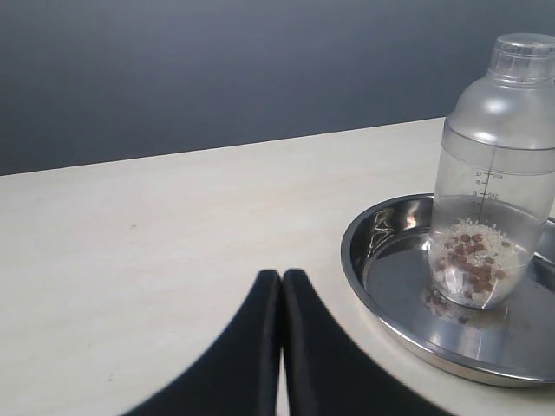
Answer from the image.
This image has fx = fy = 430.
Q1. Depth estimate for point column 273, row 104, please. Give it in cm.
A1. 101.0cm

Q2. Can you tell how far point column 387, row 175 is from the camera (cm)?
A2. 59.7cm

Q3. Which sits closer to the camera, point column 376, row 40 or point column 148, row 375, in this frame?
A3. point column 148, row 375

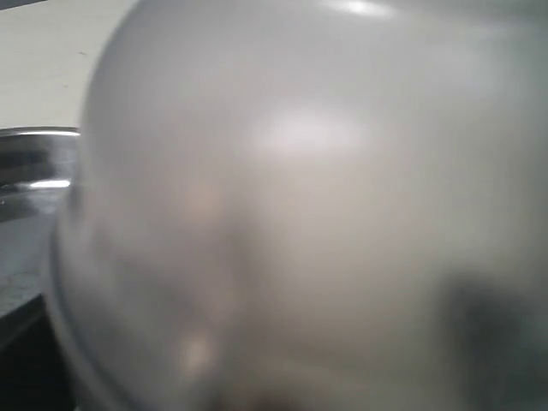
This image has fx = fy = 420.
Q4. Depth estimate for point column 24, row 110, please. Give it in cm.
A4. 36.9cm

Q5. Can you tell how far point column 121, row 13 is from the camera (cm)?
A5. 59.3cm

